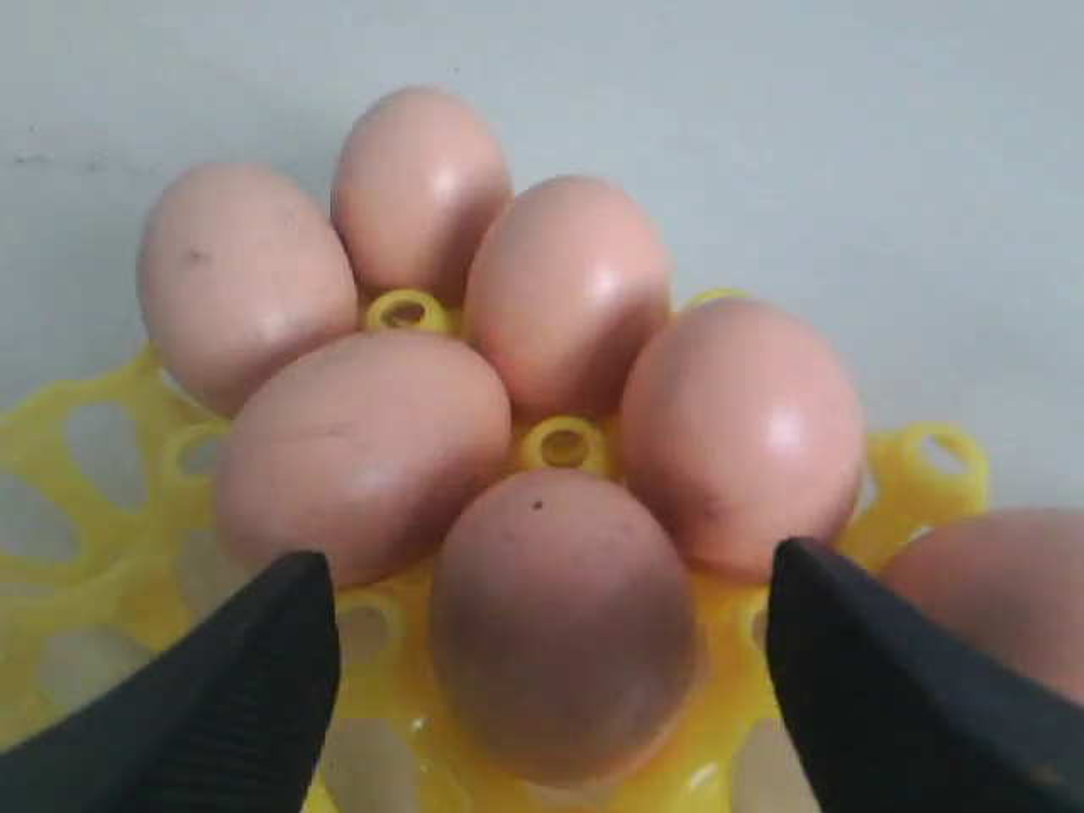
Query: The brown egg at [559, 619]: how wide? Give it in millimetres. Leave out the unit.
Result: 42
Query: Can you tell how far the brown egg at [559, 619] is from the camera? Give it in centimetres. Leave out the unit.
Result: 11.3
